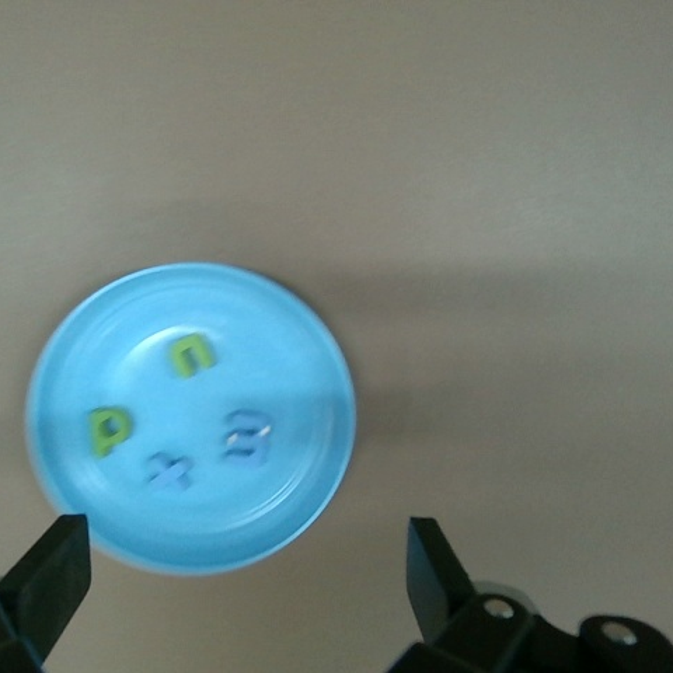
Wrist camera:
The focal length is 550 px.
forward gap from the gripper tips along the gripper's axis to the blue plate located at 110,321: 17.9 cm
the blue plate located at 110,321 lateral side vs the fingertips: left
